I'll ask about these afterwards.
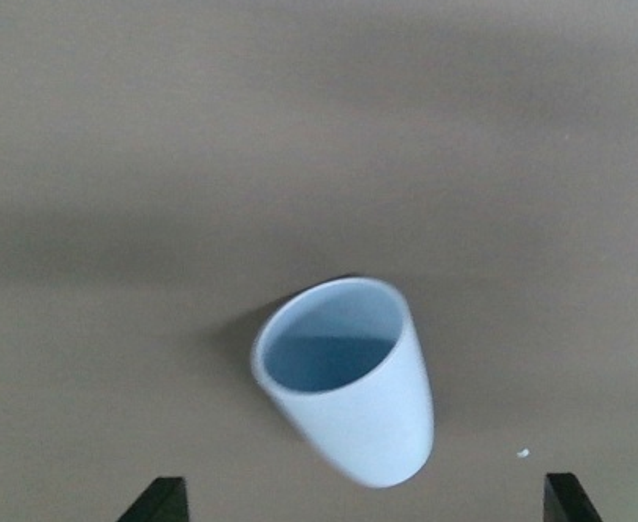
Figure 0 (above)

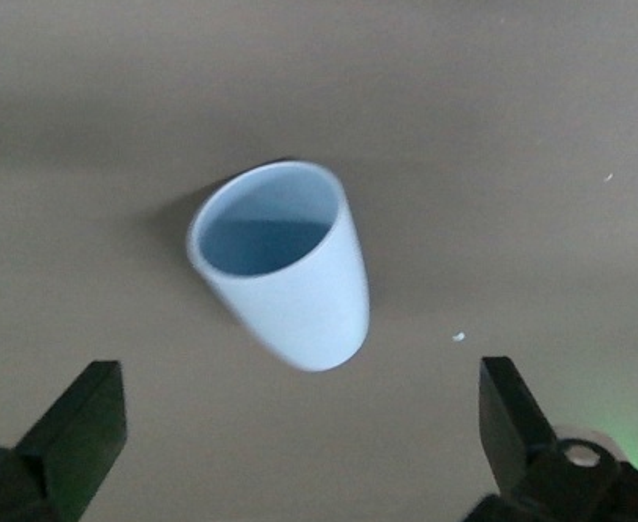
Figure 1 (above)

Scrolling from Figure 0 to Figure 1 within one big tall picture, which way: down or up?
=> down
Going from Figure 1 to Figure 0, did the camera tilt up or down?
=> up
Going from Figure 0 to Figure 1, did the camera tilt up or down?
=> down
